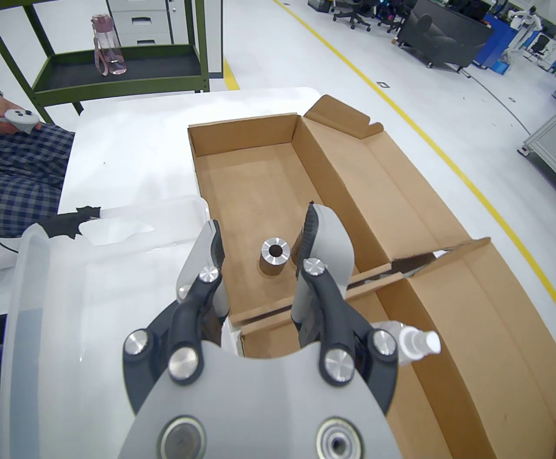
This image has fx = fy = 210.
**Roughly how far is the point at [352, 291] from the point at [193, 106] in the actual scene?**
51.8 centimetres

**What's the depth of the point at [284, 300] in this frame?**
23.1 centimetres

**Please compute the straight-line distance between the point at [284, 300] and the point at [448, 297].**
23.6 centimetres

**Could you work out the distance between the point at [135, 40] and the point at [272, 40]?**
151.0 centimetres

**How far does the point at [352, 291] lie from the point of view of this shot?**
23.8 centimetres

